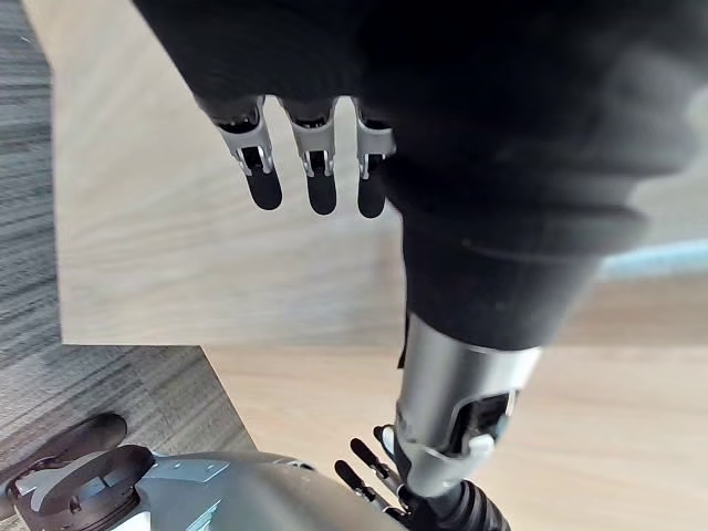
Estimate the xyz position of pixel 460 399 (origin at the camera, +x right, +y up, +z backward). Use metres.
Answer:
(0.020, -0.025, -0.069)

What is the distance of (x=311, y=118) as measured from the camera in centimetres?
11.6

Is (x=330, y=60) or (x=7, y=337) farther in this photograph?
(x=7, y=337)

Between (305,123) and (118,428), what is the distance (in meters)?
0.691

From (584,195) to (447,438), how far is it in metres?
0.057

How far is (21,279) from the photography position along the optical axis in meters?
0.497

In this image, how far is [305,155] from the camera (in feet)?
0.483

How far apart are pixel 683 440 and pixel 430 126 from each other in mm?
380

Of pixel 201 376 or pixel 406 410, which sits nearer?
pixel 406 410

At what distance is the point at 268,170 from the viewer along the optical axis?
156 millimetres

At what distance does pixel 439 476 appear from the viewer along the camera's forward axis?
84 millimetres

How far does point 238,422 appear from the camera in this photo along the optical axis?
75.5 cm

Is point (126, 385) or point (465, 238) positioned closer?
point (465, 238)

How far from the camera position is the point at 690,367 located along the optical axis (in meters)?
0.251

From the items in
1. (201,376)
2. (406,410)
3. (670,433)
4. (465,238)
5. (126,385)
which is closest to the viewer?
(465,238)

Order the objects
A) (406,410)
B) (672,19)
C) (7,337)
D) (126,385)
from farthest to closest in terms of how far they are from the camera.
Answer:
(126,385), (7,337), (406,410), (672,19)

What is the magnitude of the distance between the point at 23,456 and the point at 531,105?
74.9 centimetres

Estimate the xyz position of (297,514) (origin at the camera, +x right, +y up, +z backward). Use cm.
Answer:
(-3.0, -10.8, -15.1)

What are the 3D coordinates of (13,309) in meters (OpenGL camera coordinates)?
(-0.517, -0.050, -0.490)

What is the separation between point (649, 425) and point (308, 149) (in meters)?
0.351

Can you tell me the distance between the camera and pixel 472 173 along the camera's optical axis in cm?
4.9

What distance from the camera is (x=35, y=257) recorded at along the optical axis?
511mm

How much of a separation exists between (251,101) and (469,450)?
0.330 ft
